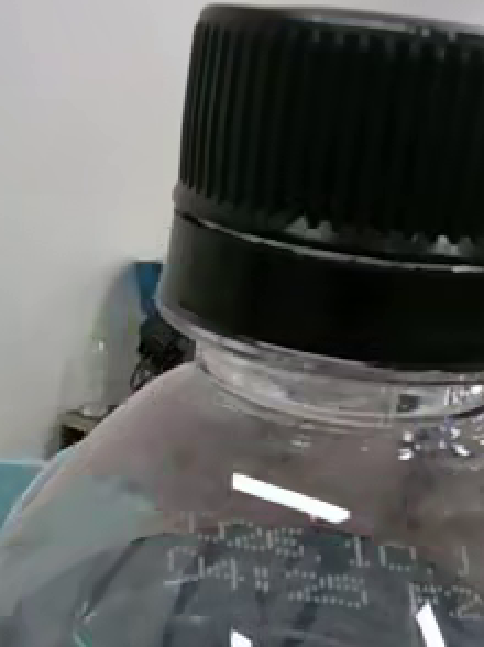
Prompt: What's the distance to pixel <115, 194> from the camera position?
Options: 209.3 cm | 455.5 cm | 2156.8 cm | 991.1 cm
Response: 209.3 cm

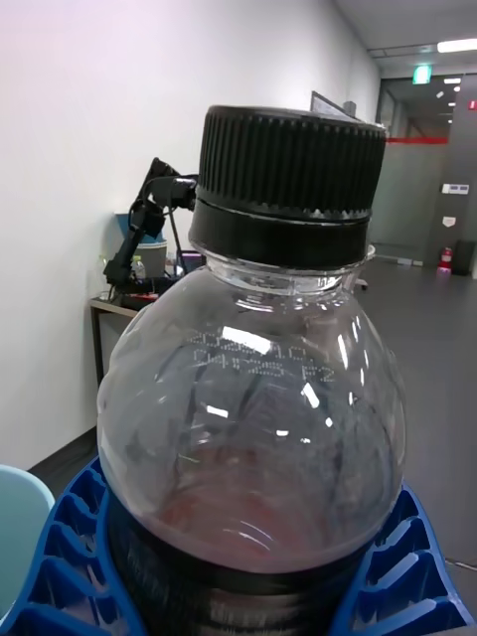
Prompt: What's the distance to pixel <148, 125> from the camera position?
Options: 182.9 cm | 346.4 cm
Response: 182.9 cm

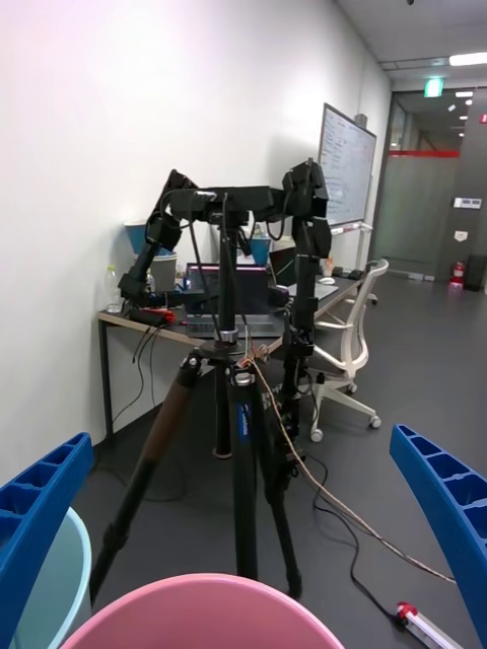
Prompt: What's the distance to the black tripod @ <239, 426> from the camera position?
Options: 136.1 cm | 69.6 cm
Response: 69.6 cm

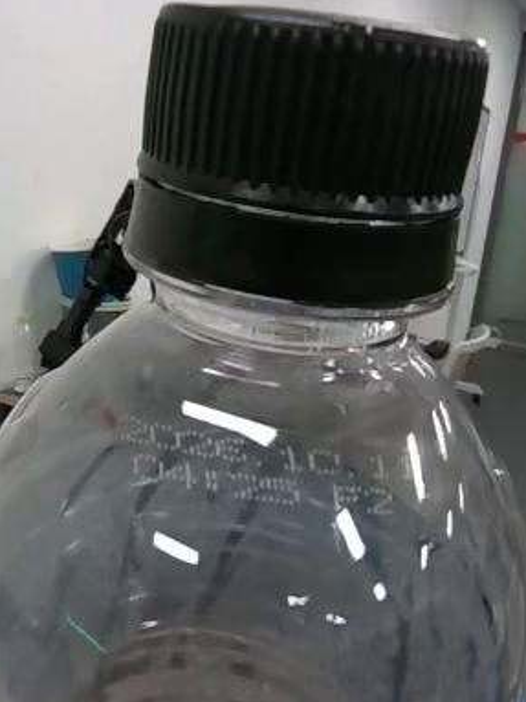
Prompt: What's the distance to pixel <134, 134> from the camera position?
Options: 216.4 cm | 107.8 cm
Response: 216.4 cm

